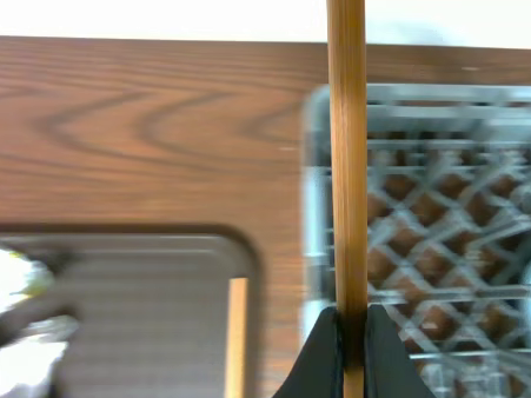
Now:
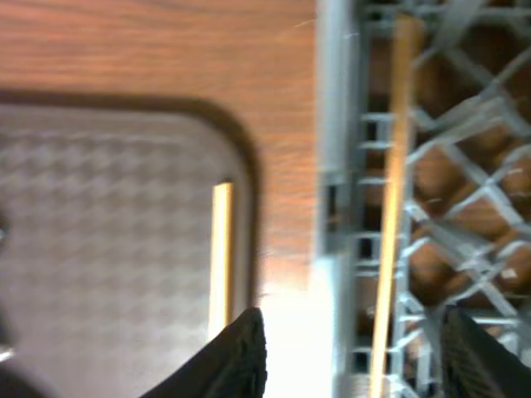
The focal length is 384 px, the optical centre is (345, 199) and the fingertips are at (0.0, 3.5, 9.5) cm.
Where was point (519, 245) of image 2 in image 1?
[432, 304]
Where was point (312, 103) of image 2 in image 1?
[297, 225]
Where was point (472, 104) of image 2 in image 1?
[390, 218]
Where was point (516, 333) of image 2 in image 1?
[440, 364]
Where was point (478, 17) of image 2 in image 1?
[387, 171]
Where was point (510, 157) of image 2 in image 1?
[417, 248]
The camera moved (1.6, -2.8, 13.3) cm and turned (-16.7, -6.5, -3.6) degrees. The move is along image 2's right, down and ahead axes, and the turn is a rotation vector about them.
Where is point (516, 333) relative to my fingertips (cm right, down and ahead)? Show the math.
In image 1: (440, 364)
Lens distortion: small
Corrected for the turn = (440, 364) rotated by (16.7, 6.5, 3.6) degrees = (472, 253)
Parallax in y = 253 - 333 = -80 px
Pixels from centre = 253 - 199 = 54 px
Depth = (focal length · move down - pixels from centre · move ahead) / parallax = (384 · (-2.8) - 54 · 13.3) / (-80) = (-1075.2 - 718.2) / (-80) = -1793.4 / (-80) = 22.4 cm
Right of the camera ≈ 10.1 cm
Down from the camera ≈ 8.0 cm
From the fingertips = (right, down, depth) - fingertips = (10.1, 8.0, 22.4) - (0.0, 3.5, 9.5) = (10.1, 4.5, 12.9) cm
If I closed now, would that point be between the fingertips? no
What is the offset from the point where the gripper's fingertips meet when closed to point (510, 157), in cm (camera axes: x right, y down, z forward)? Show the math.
In image 1: (417, 248)
Lens distortion: small
Corrected for the turn = (417, 248) rotated by (16.7, 6.5, 3.6) degrees = (464, 141)
Parallax in x = 464 - 510 = -46 px
Pixels from centre = 464 - 345 = 119 px
Depth = (focal length · move right - pixels from centre · move ahead) / parallax = (384 · 1.6 - 119 · 13.3) / (-46) = (614.4 - 1582.7) / (-46) = -968.3 / (-46) = 21.1 cm
Right of the camera = (x - centre x) · depth / focal length = (510 - 345) · 21.1 / 384 = 9.1 cm
Down from the camera = (y - centre y) · depth / focal length = (157 - 199) · 21.1 / 384 = -2.3 cm
From the fingertips = (right, down, depth) - fingertips = (9.1, -2.3, 21.1) - (0.0, 3.5, 9.5) = (9.1, -5.8, 11.6) cm
If I closed now, would that point be between the fingertips? no
